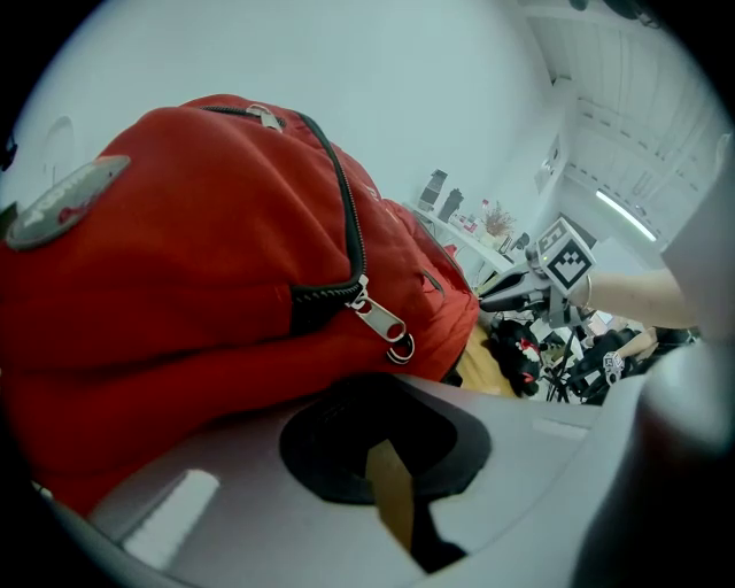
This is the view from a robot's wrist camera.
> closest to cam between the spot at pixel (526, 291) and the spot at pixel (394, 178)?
The spot at pixel (526, 291).
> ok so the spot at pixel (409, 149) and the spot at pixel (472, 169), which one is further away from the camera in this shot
The spot at pixel (472, 169).
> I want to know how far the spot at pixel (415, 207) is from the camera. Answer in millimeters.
Roughly 963 mm.
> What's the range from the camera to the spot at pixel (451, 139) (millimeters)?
Roughly 816 mm.
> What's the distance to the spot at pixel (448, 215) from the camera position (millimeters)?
Roughly 928 mm.
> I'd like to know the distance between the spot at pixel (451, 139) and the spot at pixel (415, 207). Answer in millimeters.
Roughly 531 mm.
